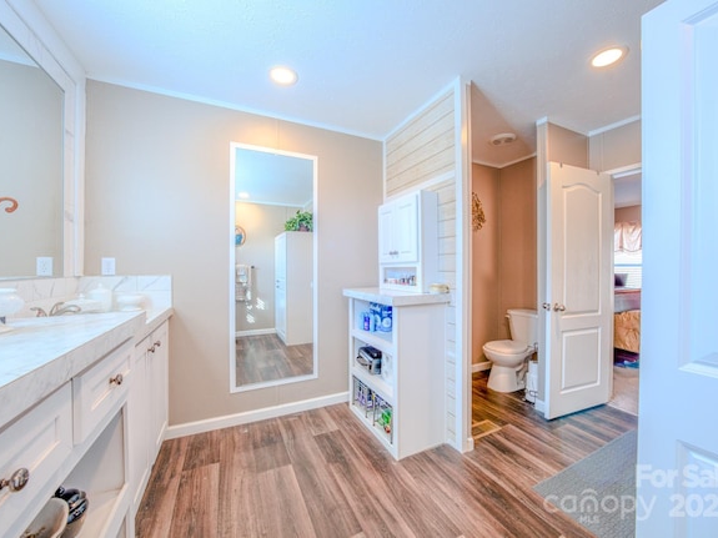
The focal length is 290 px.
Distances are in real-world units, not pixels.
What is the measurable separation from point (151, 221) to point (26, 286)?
743mm

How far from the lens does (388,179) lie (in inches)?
106

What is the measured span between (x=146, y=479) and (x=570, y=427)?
2.77m

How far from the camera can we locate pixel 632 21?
142cm

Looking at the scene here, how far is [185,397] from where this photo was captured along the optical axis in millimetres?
2072

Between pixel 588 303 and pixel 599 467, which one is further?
pixel 588 303

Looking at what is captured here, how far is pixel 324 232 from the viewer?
2.50 metres

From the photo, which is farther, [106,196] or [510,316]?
[510,316]

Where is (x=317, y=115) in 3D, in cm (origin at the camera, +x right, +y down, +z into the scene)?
(-33, -125, 235)

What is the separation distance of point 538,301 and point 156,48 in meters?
3.14

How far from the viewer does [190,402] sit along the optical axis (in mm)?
2085

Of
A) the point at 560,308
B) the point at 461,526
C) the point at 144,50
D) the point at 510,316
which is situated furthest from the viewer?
the point at 510,316

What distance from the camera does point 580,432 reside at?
2.05 meters

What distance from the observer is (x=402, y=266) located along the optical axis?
2.31 metres

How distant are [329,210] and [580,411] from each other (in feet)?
8.82

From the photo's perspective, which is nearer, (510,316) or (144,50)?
(144,50)

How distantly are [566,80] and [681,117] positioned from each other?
158 cm

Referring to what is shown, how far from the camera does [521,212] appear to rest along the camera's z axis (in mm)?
3165

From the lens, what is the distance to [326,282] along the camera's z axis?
2.51 m

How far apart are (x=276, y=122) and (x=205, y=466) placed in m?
2.45

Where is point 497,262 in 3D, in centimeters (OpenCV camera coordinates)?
(167, -8, 341)

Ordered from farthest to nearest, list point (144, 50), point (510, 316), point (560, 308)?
point (510, 316), point (560, 308), point (144, 50)

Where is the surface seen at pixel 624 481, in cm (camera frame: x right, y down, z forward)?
(148, 118, 157)
